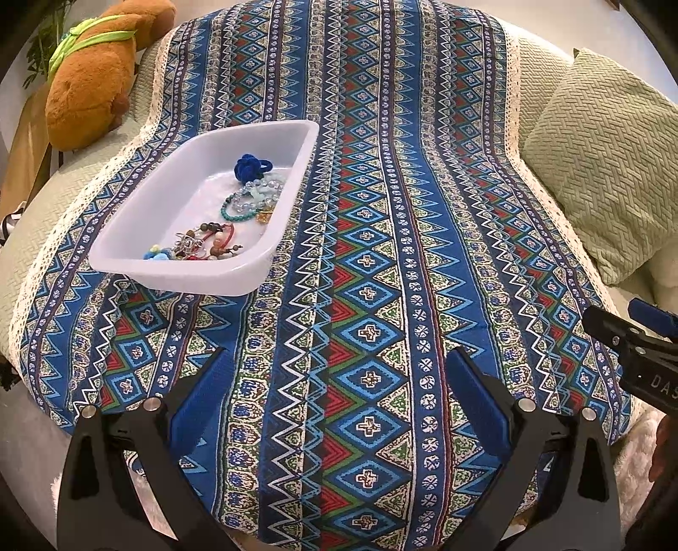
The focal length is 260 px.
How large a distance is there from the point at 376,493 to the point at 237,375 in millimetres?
130

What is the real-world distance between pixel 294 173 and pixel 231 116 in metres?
0.312

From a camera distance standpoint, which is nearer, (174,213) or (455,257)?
(455,257)

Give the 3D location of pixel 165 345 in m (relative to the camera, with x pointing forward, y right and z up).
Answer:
(0.188, -0.152, -0.061)

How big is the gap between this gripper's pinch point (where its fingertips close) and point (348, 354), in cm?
6.2

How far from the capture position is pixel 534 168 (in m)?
0.372

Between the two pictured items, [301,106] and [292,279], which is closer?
[292,279]

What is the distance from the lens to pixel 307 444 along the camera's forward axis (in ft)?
0.475

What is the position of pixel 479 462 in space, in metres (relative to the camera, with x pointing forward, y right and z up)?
(0.126, 0.098, -0.129)

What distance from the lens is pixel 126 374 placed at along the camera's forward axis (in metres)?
0.165

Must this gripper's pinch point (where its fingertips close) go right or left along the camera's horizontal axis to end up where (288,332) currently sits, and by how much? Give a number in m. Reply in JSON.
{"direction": "left", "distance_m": 0.038}

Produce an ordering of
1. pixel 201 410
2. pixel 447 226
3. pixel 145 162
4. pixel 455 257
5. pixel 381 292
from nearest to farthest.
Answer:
1. pixel 201 410
2. pixel 381 292
3. pixel 455 257
4. pixel 447 226
5. pixel 145 162

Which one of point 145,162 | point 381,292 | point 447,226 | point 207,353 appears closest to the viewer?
point 207,353

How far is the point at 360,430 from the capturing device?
15.1 centimetres

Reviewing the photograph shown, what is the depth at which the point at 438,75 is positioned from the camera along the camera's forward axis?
34.9 centimetres

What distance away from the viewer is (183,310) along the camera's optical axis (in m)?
0.208

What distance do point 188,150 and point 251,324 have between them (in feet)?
0.973

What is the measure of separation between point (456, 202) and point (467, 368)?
27.8 centimetres

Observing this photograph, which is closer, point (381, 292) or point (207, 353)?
point (207, 353)

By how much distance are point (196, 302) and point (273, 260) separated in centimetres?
8.5

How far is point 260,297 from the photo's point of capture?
0.724 ft

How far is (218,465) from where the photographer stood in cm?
13.2

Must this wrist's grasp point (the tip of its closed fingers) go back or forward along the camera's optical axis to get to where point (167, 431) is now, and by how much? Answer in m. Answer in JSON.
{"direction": "back", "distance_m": 0.077}

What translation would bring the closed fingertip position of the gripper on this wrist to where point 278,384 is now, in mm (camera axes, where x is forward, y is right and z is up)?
(42, -43, -43)

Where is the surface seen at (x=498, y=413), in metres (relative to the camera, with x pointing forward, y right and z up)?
(0.061, 0.050, -0.043)

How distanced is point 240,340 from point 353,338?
9.0 centimetres

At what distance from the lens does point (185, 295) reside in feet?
0.724
